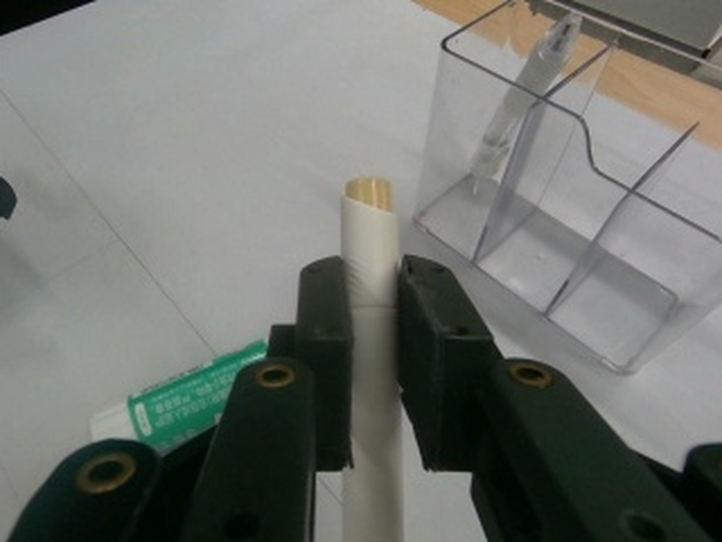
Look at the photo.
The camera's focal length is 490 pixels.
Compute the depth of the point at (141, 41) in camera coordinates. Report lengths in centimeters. Somewhere near 35.9 cm.
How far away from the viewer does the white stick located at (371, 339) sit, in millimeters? 95 mm.
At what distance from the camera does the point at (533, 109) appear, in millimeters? The depth is 171 mm.
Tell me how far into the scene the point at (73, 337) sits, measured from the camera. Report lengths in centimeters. Depth: 21.9 cm.
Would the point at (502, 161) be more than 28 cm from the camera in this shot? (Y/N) N.
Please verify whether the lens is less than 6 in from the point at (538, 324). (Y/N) N.
